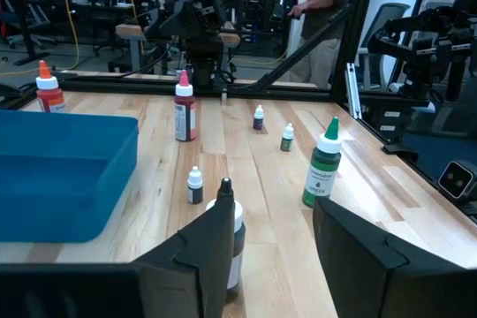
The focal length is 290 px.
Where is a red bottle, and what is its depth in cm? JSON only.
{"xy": [184, 100], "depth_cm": 47.4}
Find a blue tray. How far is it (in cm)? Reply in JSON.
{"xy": [50, 162], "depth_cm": 40.8}
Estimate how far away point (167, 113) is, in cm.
61.4
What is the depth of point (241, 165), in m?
0.46
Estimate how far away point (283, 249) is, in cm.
31.2
